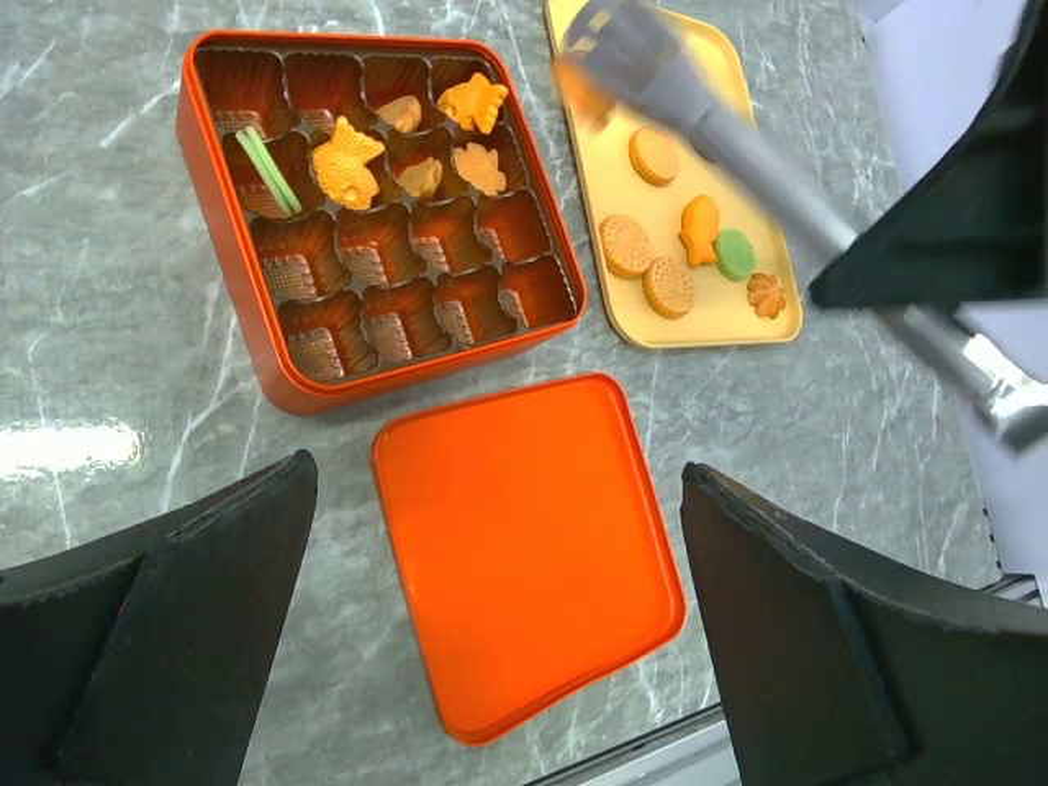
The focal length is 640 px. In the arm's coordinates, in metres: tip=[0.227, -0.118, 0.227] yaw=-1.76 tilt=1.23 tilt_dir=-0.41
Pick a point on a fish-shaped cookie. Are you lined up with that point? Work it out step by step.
Fish-shaped cookie: at (347, 180)
Going straight down, the gripper lands at: (292, 531)
Error right in the image ≈ 0.000 m
Error up in the image ≈ 0.182 m
Image right, in the arm's axes = (cos(yaw), sin(yaw)) = (cos(-1.76), sin(-1.76)) = (-0.188, -0.982)
Image up, in the arm's axes = (-sin(yaw), cos(yaw)) = (0.982, -0.188)
Move = error right × image right + error up × image up = 0.000 × (-0.188, -0.982) + 0.182 × (0.982, -0.188) = (0.179, -0.034) m
Target = tip + move = (0.227, -0.118) + (0.179, -0.034) = (0.406, -0.152) m
Distance to move = √(0.179² + (-0.034)²) = 0.182 m
Lined up (within 0.02 m)? 0.182 ≥ 0.02, so no
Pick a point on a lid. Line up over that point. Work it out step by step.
Lid: at (526, 524)
Going straight down, the gripper lands at: (292, 531)
Error right in the image ≈ 0.138 m
Error up in the image ≈ 0.011 m
Image right, in the arm's axes = (cos(yaw), sin(yaw)) = (cos(-1.76), sin(-1.76)) = (-0.188, -0.982)
Image up, in the arm's axes = (-sin(yaw), cos(yaw)) = (0.982, -0.188)
Move = error right × image right + error up × image up = 0.138 × (-0.188, -0.982) + 0.011 × (0.982, -0.188) = (-0.015, -0.138) m
Target = tip + move = (0.227, -0.118) + (-0.015, -0.138) = (0.212, -0.256) m
Distance to move = √((-0.015)² + (-0.138)²) = 0.139 m
Lined up already (within 0.02 m)? 0.139 ≥ 0.02, so no
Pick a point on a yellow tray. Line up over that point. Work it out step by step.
Yellow tray: at (722, 318)
Going straight down, the gripper lands at: (292, 531)
Error right in the image ≈ 0.322 m
Error up in the image ≈ 0.189 m
Image right, in the arm's axes = (cos(yaw), sin(yaw)) = (cos(-1.76), sin(-1.76)) = (-0.188, -0.982)
Image up, in the arm's axes = (-sin(yaw), cos(yaw)) = (0.982, -0.188)
Move = error right × image right + error up × image up = 0.322 × (-0.188, -0.982) + 0.189 × (0.982, -0.188) = (0.125, -0.352) m
Target = tip + move = (0.227, -0.118) + (0.125, -0.352) = (0.352, -0.470) m
Distance to move = √(0.125² + (-0.352)²) = 0.374 m
Lined up already (within 0.02 m)? 0.374 ≥ 0.02, so no
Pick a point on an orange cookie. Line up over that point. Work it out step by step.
Orange cookie: at (652, 151)
Going straight down, the gripper lands at: (292, 531)
Error right in the image ≈ 0.241 m
Error up in the image ≈ 0.310 m
Image right, in the arm's axes = (cos(yaw), sin(yaw)) = (cos(-1.76), sin(-1.76)) = (-0.188, -0.982)
Image up, in the arm's axes = (-sin(yaw), cos(yaw)) = (0.982, -0.188)
Move = error right × image right + error up × image up = 0.241 × (-0.188, -0.982) + 0.310 × (0.982, -0.188) = (0.259, -0.295) m
Target = tip + move = (0.227, -0.118) + (0.259, -0.295) = (0.486, -0.413) m
Distance to move = √(0.259² + (-0.295)²) = 0.393 m
Lined up already (within 0.02 m)? 0.393 ≥ 0.02, so no
